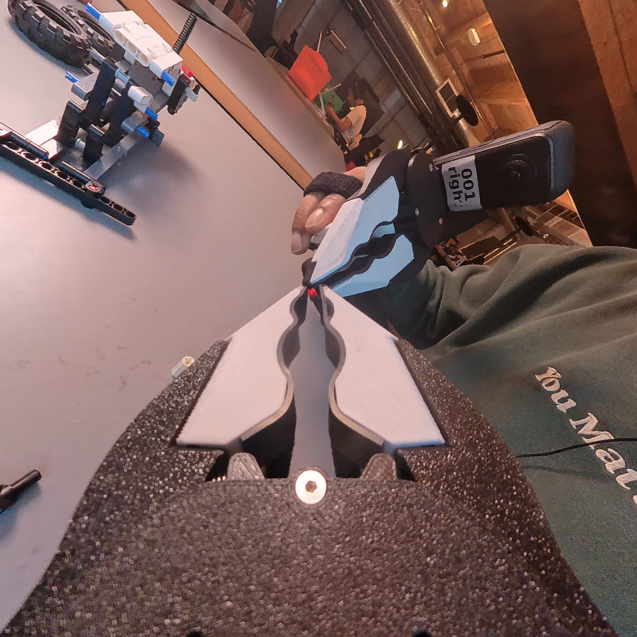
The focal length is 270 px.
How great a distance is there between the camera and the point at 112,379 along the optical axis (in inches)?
5.62

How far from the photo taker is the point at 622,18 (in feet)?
8.36

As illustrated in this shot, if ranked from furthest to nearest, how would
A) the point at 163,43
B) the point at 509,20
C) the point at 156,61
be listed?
the point at 509,20, the point at 163,43, the point at 156,61

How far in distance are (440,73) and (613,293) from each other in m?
6.58

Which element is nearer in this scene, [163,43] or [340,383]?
[340,383]

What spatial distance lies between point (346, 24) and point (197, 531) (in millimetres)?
6603

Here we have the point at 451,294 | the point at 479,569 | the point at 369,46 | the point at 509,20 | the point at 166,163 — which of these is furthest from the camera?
the point at 369,46

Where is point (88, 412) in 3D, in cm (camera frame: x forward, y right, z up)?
(12.8, -11.0, -4.5)

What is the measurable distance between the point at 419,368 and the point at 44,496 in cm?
15.1

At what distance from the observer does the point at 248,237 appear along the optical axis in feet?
1.06

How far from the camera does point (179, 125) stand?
35.4 centimetres

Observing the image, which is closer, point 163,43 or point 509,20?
point 163,43

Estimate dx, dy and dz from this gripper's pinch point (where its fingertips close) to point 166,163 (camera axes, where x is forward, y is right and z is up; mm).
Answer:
(134, -163, 152)

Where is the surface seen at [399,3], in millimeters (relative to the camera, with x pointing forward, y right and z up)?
(4365, 1330, 5139)

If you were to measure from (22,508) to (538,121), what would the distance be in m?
5.02

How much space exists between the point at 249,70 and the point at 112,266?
922 millimetres

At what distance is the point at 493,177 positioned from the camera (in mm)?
187

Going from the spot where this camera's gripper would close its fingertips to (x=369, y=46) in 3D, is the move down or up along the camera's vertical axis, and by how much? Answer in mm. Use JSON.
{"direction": "up", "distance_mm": 4688}

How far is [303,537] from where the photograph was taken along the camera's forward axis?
45 mm

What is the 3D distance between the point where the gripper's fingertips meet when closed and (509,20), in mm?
4573

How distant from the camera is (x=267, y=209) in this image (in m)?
0.41

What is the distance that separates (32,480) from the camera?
101mm

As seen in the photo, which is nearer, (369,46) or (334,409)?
(334,409)

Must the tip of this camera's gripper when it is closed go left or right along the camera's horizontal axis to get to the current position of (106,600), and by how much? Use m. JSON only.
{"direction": "left", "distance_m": 0.031}

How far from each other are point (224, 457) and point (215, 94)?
65.9cm

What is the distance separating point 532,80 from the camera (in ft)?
10.08

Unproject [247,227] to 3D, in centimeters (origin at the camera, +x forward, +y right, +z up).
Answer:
(33.4, -8.9, 11.3)
